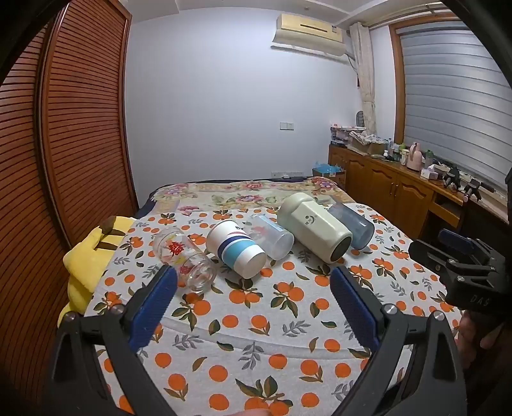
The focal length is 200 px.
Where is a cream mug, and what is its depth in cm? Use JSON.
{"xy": [313, 228], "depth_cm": 32.6}
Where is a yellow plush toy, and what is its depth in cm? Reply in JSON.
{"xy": [89, 256], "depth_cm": 39.7}
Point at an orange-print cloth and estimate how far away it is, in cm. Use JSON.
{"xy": [256, 320], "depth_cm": 23.0}
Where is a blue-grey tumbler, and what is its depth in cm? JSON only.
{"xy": [355, 225], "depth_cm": 35.4}
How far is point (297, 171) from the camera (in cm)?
242.7
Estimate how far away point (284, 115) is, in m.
2.080
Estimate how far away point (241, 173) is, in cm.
232.1
